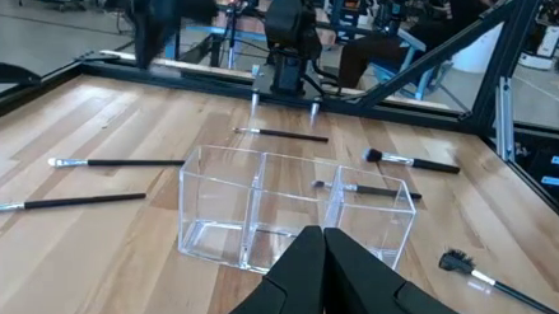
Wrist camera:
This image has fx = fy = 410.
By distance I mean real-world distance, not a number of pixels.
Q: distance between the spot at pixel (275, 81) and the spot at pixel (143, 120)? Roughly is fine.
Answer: 10 in
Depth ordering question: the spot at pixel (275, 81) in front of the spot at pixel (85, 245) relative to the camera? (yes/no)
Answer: no
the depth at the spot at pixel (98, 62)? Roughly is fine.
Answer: 29 in
